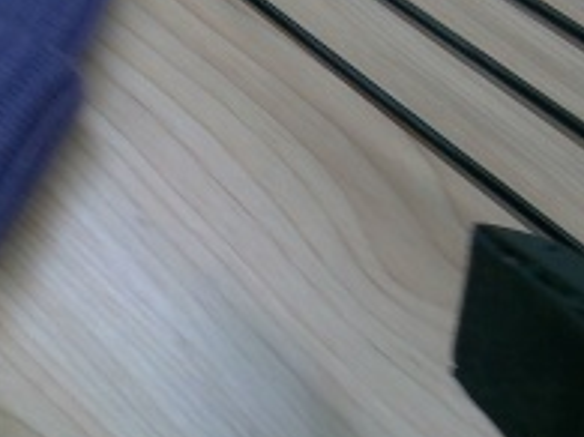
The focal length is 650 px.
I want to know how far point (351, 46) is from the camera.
Point (351, 46) sits about 7.8 in away.
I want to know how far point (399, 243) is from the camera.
Point (399, 243) sits about 6.7 in away.
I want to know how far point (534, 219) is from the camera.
Point (534, 219) sits about 7.1 in away.
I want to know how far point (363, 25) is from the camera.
Point (363, 25) sits about 8.0 in away.
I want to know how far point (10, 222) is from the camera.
Point (10, 222) sits about 6.1 in away.
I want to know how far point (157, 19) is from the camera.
Point (157, 19) sits about 7.6 in away.
